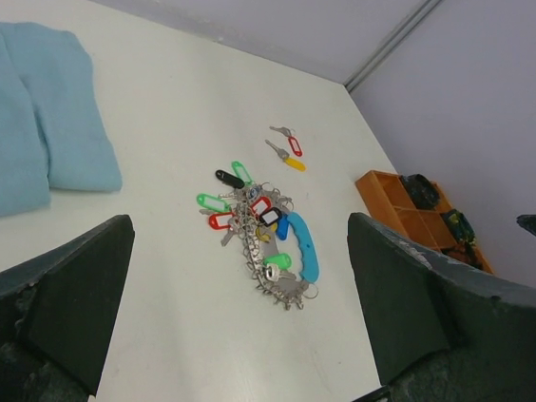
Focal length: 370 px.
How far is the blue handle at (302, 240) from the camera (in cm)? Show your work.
Real span ≈ 11.1 cm
Edge pixels: (296, 213), (312, 282)
Span in pixels = √((312 - 296)² + (282 - 213)²) = 71 px
Distance = focal length · real span / span in pixels = 370 · 11.1 / 71 = 57.8 cm
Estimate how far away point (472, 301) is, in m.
0.07
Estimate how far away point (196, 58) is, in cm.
71.7
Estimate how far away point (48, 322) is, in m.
0.08
